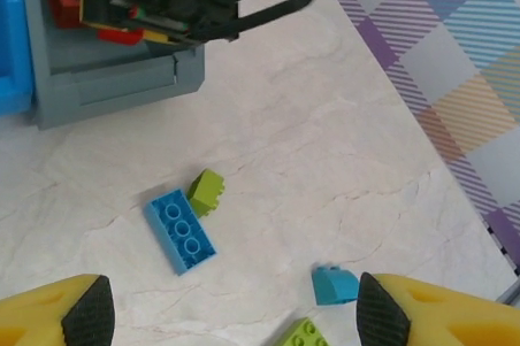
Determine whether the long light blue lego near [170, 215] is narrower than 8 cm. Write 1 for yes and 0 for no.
1
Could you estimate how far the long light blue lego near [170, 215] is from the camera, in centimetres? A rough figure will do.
38
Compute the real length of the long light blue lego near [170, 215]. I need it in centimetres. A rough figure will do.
6
